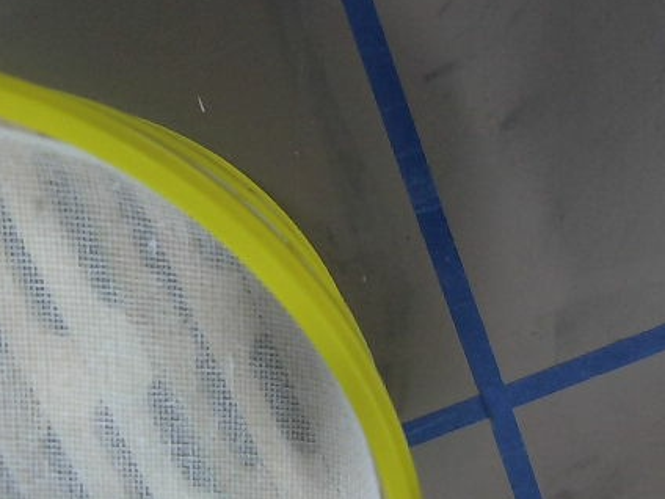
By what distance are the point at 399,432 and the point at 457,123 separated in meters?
0.139

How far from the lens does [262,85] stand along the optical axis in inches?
9.85

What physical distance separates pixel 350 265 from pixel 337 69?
68mm

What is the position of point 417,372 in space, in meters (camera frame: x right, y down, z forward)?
(0.032, 0.045, 0.265)

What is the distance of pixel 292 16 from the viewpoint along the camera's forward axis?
0.248m

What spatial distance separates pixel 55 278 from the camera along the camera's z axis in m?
0.186

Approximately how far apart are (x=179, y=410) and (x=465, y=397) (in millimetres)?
118

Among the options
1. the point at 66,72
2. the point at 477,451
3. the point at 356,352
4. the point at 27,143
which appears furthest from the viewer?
the point at 477,451

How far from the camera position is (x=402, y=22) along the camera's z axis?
0.250 metres

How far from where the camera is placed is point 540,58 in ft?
0.835

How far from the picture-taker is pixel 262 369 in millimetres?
183

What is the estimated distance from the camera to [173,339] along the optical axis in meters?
0.186

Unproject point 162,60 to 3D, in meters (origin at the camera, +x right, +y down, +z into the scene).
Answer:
(-0.057, -0.063, 0.247)

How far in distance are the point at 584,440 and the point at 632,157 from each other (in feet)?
0.351

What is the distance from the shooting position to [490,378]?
0.266 m

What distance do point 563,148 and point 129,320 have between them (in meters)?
0.162

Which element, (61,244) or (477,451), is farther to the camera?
(477,451)

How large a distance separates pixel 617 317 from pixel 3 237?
0.208 m

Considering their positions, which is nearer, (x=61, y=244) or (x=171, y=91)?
(x=61, y=244)

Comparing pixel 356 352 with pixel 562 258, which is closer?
pixel 356 352

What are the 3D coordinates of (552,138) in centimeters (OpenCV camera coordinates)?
(7.8, -3.9, 25.8)

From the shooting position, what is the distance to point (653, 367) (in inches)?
10.62

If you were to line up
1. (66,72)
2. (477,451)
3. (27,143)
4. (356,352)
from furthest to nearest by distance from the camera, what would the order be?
(477,451) → (66,72) → (27,143) → (356,352)
